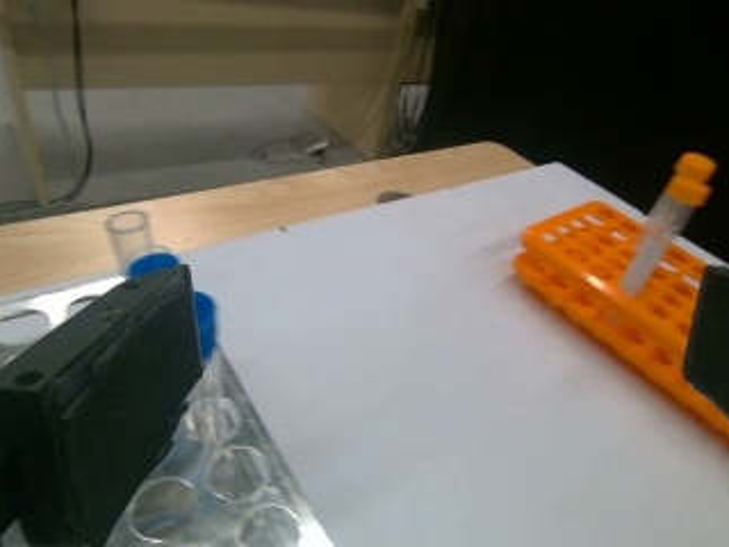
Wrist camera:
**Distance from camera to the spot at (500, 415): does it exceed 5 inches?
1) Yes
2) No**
1

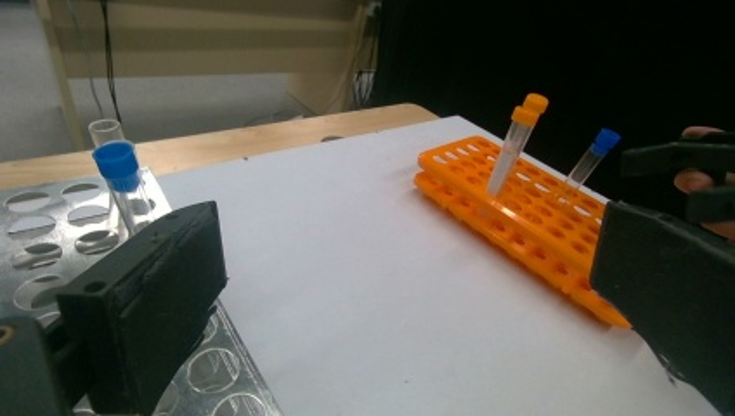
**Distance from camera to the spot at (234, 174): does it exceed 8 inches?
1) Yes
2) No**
1

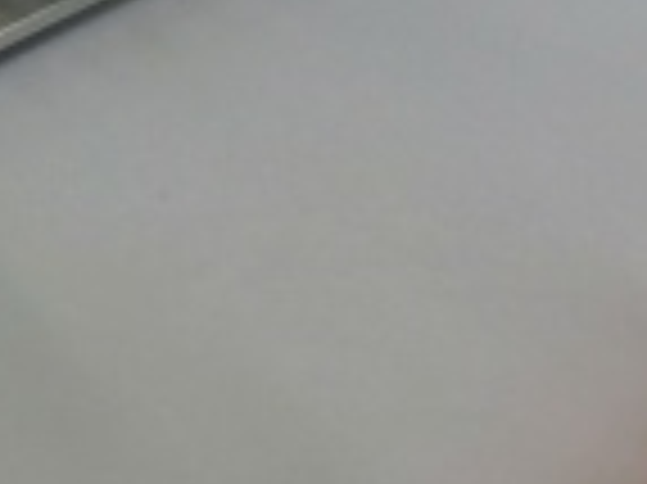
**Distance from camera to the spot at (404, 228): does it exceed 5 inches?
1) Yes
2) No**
1

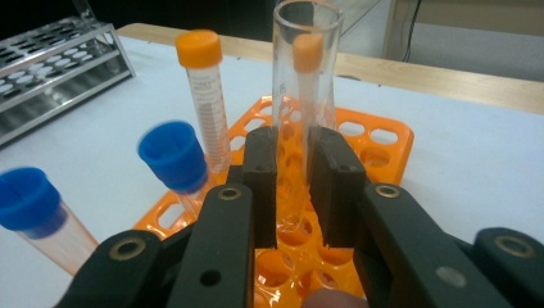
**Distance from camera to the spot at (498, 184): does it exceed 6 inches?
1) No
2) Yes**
2

